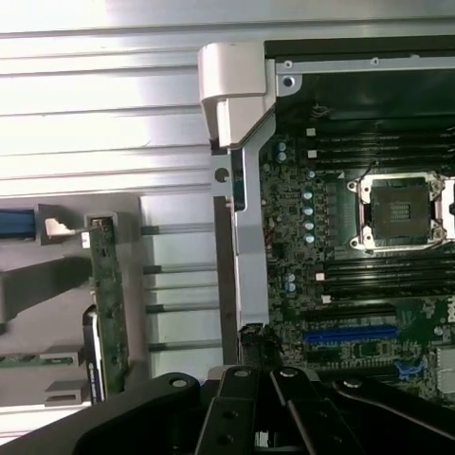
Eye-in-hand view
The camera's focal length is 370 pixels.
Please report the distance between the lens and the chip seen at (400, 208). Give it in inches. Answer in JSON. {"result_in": 14.3}
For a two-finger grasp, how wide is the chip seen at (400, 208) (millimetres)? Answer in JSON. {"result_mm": 58}
